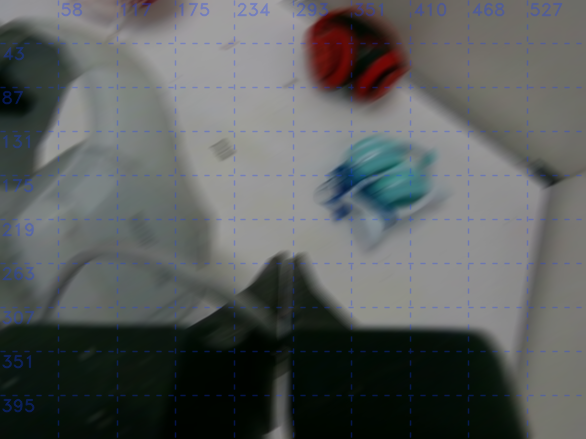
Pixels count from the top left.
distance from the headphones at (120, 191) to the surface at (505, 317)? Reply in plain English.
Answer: Roughly 61.6 cm.
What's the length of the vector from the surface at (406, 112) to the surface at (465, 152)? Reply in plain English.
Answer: Roughly 13.5 cm.
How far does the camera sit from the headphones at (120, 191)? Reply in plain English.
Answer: It's 16.1 cm away.
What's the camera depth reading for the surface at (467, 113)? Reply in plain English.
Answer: 70.1 cm, roughly.
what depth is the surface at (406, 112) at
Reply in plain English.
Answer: Around 64.1 cm.
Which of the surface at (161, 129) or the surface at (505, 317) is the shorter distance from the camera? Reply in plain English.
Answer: The surface at (161, 129), it seems.
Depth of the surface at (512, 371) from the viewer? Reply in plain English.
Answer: About 55.8 cm.
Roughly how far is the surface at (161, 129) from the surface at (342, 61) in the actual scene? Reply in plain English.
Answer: 41.3 cm or so.
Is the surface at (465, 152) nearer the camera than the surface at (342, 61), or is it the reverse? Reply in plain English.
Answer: Closer: the surface at (342, 61)
